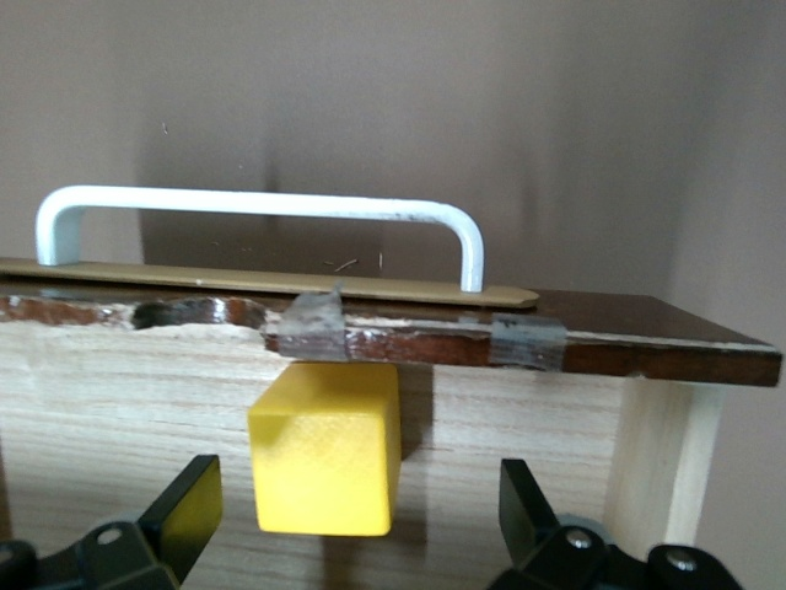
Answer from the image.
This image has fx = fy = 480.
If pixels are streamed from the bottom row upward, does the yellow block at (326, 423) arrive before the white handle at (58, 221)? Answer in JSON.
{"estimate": "yes"}
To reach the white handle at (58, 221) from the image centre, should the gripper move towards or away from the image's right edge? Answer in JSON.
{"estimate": "away from"}
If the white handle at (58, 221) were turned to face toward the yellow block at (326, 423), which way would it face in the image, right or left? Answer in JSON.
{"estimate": "right"}
